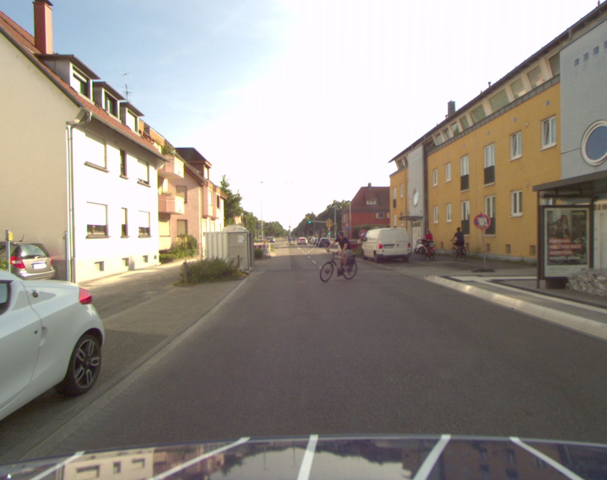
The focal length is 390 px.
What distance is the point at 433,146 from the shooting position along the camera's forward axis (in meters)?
30.9

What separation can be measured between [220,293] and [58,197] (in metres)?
6.64

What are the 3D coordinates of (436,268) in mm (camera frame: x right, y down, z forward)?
(6145, 1328, 17688)

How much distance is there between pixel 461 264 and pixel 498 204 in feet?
13.6

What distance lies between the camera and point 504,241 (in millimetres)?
19664

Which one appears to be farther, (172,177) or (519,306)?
(172,177)

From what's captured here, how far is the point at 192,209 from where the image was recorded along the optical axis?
32.9 metres

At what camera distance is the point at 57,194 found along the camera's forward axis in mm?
13481

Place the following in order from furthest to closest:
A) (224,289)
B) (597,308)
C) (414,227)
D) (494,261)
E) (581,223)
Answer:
1. (414,227)
2. (494,261)
3. (224,289)
4. (581,223)
5. (597,308)

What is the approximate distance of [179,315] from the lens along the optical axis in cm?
879

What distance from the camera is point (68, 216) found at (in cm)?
1362

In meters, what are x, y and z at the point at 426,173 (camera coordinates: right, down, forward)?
(9.77, -5.25, 30.35)

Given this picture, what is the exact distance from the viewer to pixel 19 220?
1351cm

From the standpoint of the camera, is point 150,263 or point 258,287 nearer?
point 258,287

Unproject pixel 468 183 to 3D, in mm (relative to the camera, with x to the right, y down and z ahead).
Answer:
(10164, -3407, 23534)

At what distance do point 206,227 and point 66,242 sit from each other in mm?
22532

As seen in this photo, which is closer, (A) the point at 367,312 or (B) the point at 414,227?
(A) the point at 367,312

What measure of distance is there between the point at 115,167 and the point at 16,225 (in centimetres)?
491

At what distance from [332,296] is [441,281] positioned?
4117mm

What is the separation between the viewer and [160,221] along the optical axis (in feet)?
90.8

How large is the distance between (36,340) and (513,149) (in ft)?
67.7

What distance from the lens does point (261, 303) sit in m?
10.0

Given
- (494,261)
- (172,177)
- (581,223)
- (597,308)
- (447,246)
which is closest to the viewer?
(597,308)
